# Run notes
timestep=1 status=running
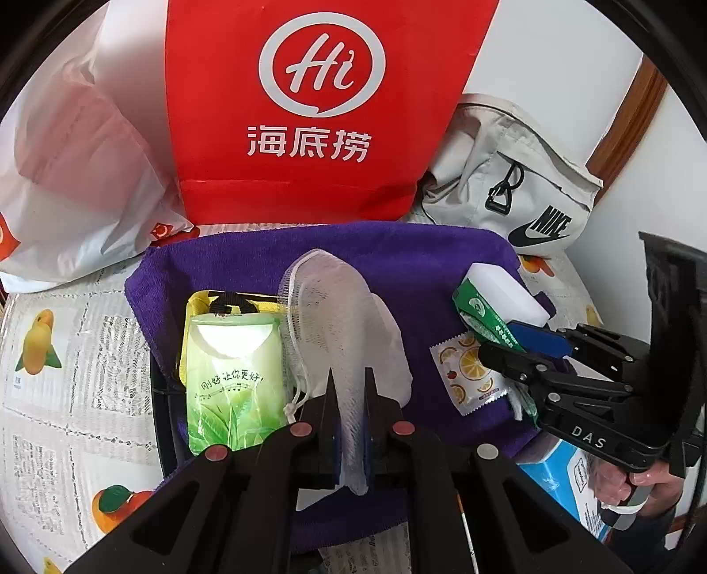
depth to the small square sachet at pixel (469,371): 198 mm.
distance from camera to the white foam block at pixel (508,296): 213 mm.
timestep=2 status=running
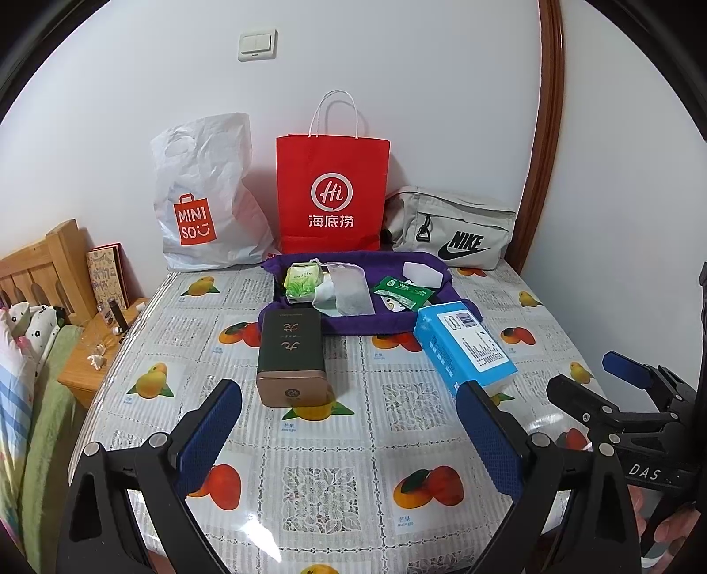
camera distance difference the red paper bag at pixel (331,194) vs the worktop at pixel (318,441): 242 mm.
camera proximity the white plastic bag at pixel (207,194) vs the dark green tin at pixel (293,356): The dark green tin.
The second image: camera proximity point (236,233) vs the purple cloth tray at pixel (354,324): The purple cloth tray at pixel (354,324).
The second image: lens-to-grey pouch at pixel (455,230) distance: 578 mm.
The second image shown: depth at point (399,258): 592 mm.
